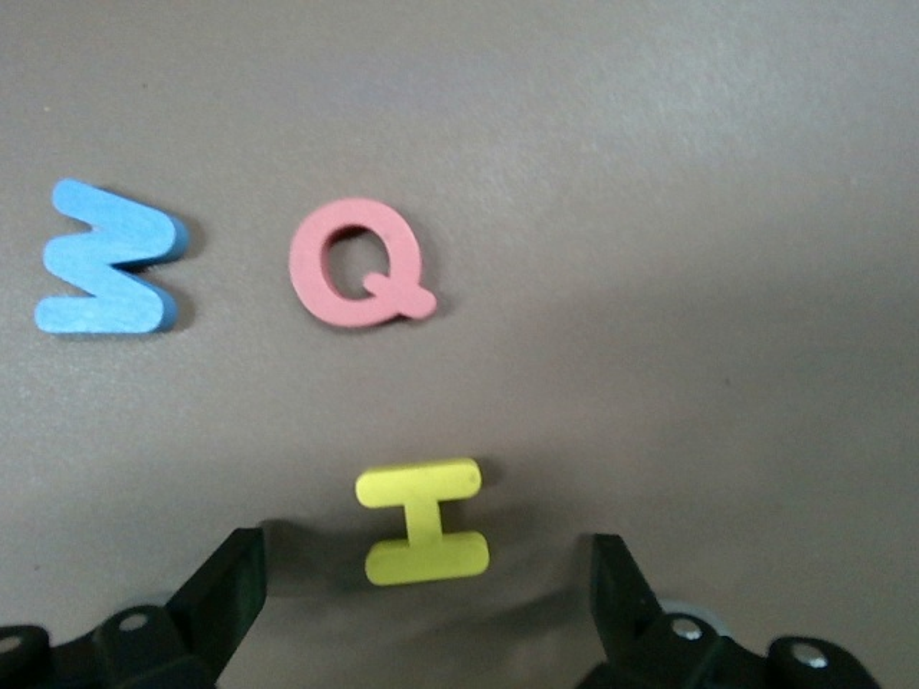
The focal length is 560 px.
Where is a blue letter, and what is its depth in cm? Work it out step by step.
Pixel: (132, 236)
Edge pixels: (103, 332), (123, 198)
Span in the image = √((123 - 103)² + (332 - 198)²) = 135 px
Actual span ≈ 3.3 cm
Distance = focal length · actual span / span in the image = 560 · 3.3 / 135 = 13.7 cm
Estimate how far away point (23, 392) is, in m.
0.144
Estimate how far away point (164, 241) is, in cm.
13.6
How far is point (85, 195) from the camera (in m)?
0.136
